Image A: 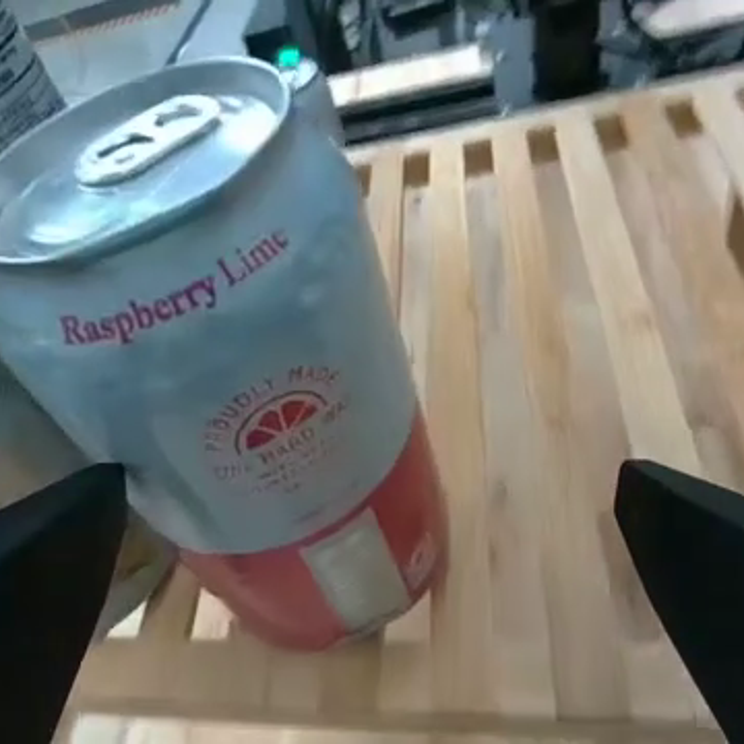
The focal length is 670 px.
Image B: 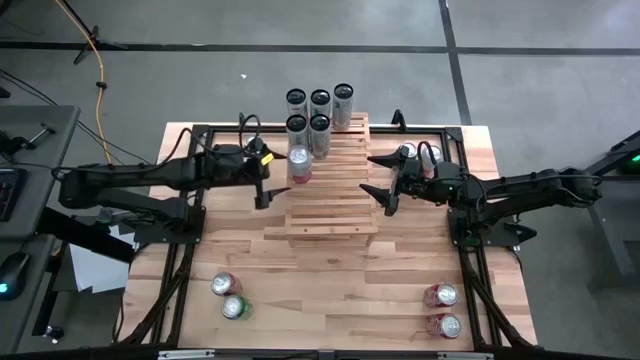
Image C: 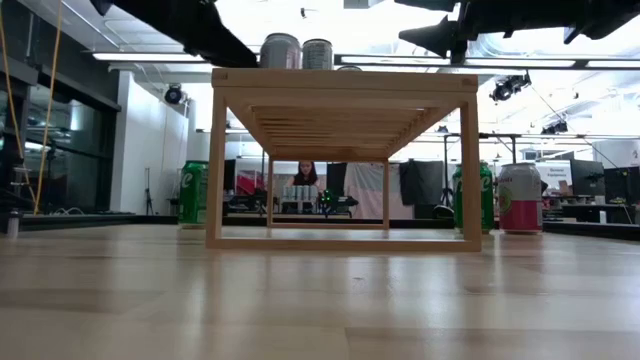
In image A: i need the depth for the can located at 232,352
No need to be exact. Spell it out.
Nine centimetres
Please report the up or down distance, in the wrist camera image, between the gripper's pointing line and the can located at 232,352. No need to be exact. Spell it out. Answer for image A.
Three centimetres up
